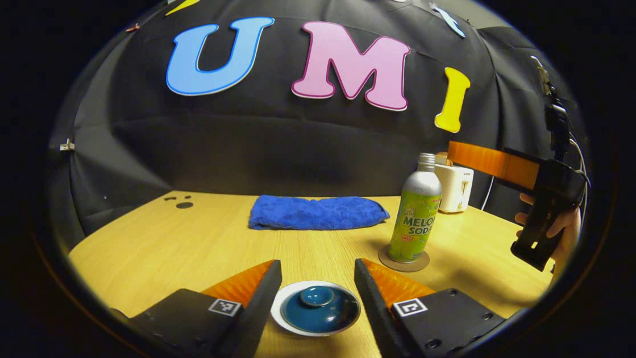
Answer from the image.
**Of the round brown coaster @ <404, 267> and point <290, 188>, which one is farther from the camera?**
Probably point <290, 188>.

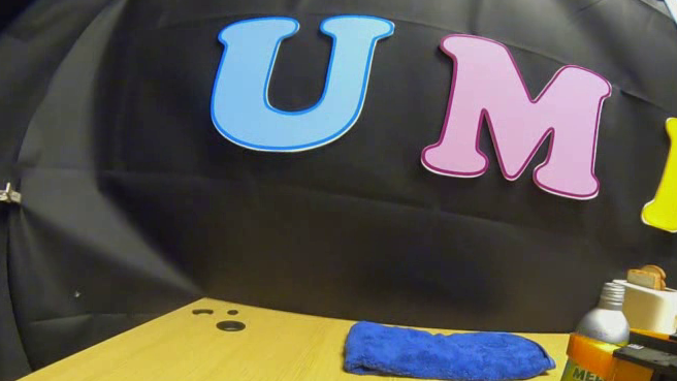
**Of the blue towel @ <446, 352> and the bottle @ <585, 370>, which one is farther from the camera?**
Probably the blue towel.

